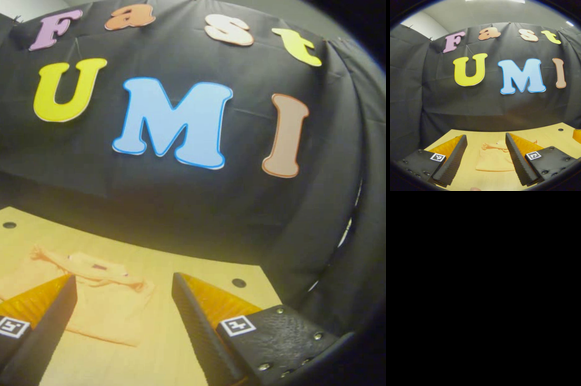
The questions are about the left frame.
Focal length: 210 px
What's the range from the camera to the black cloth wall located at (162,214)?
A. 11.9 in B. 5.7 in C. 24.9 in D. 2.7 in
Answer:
C. 24.9 in
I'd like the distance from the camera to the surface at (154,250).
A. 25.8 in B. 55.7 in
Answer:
A. 25.8 in
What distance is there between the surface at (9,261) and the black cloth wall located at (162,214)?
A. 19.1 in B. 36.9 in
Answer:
A. 19.1 in
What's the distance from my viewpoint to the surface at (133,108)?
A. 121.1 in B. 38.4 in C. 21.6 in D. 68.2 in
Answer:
C. 21.6 in
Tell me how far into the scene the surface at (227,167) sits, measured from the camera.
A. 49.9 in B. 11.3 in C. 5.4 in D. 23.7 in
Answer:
D. 23.7 in
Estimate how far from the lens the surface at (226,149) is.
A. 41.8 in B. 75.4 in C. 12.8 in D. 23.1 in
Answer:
D. 23.1 in
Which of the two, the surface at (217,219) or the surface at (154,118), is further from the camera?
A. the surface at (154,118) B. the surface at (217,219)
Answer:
B. the surface at (217,219)
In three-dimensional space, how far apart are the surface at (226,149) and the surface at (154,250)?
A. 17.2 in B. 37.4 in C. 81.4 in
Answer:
A. 17.2 in
